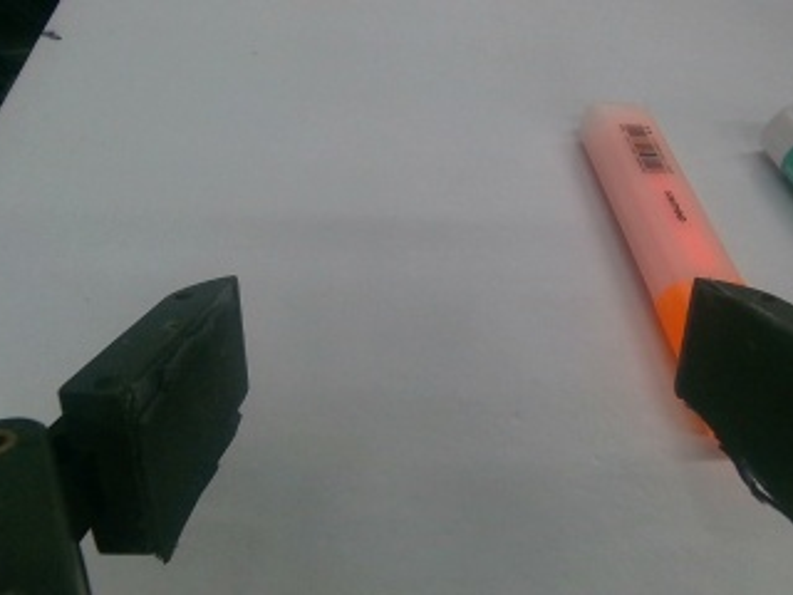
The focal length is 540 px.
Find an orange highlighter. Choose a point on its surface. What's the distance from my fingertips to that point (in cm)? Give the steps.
Where the fingertips would meet: at (454, 307), depth ≈ 11.2 cm
Orange highlighter: at (667, 229), depth ≈ 15.5 cm
Forward = object depth − fingertip depth = 15.5 − 11.2 = 4.3 cm
Right of the fingertips ≈ 6.5 cm
Down from the fingertips ≈ -2.2 cm
Straight-line distance = √(forward² + right² + down²) = √(4.3² + 6.5² + (-2.2)²) = 8.1 cm
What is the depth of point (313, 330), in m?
0.143
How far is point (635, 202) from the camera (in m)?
0.163
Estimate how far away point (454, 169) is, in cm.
18.2
